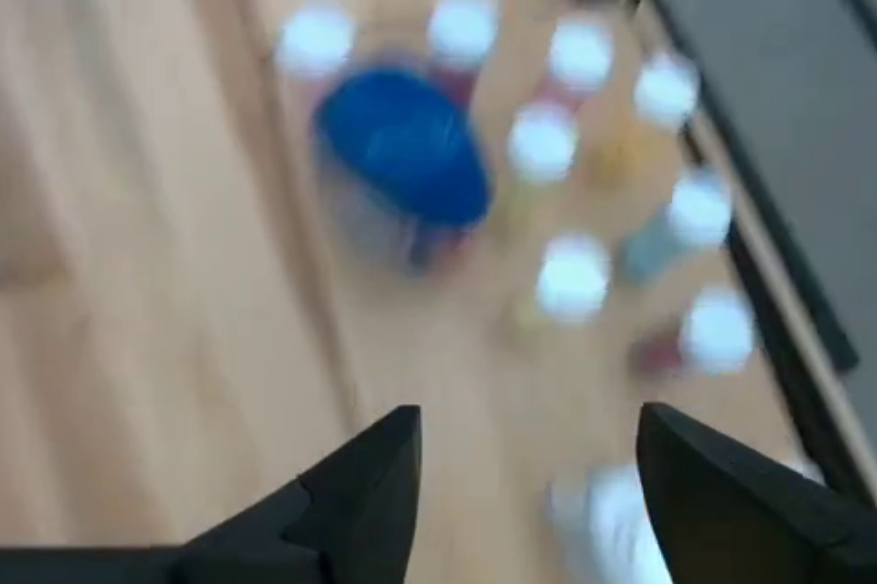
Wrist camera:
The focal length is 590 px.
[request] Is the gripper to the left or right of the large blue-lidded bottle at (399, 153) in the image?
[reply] right
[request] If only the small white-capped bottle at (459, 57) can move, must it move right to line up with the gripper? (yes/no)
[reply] yes
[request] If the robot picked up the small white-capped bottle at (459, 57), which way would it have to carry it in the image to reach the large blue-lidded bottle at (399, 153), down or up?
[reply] down
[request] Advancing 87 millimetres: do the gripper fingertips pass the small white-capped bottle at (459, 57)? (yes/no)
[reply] no
